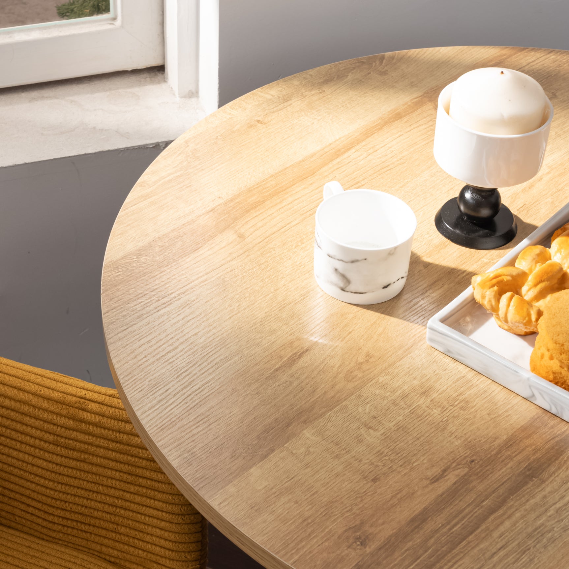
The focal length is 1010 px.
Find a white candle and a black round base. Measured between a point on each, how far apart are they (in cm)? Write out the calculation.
White candle: at (497, 101), depth ≈ 79.1 cm
Black round base: at (474, 230), depth ≈ 89.1 cm
Difference across the image ≈ 9.6 cm
Depth difference = 89.1 - 79.1 = 10.0 cm
Distance = √(difference across the image² + depth difference²) = √(9.6² + 10.0²) = 13.9 cm
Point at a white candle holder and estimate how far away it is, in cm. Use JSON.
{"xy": [483, 176], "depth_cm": 82.3}
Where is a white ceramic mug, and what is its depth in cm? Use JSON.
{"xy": [362, 244], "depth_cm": 84.8}
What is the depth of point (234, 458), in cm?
72.6
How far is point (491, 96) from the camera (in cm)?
79.1
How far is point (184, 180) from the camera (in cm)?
93.9
